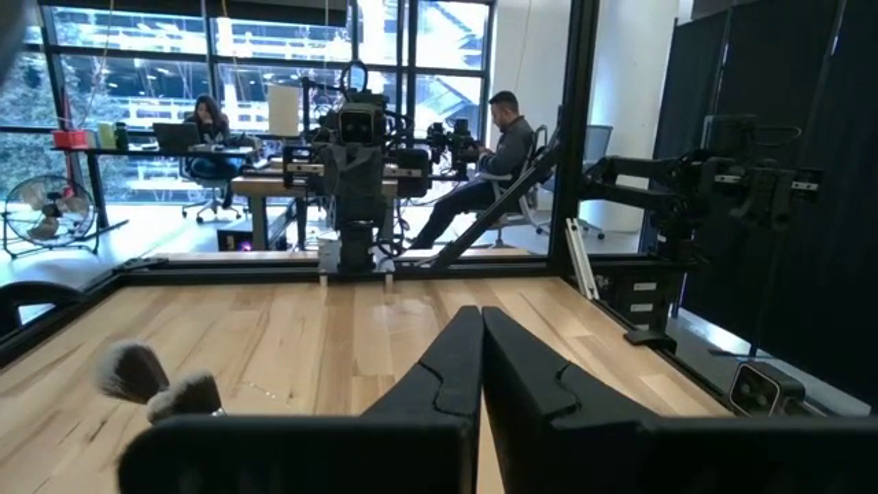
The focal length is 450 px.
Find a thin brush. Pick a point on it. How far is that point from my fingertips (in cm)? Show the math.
Where the fingertips would meet: pixel (483, 329), depth ≈ 11.0 cm
Thin brush: pixel (132, 378), depth ≈ 25.4 cm
Ahead = object depth − fingertip depth = 25.4 − 11.0 = 14.4 cm
Right of the fingertips ≈ -18.9 cm
Down from the fingertips ≈ 5.4 cm
Straight-line distance = √(ahead² + right² + down²) = √(14.4² + (-18.9)² + 5.4²) = 24.4 cm
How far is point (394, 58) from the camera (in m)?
3.914
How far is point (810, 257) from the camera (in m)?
2.011
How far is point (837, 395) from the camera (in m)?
1.929
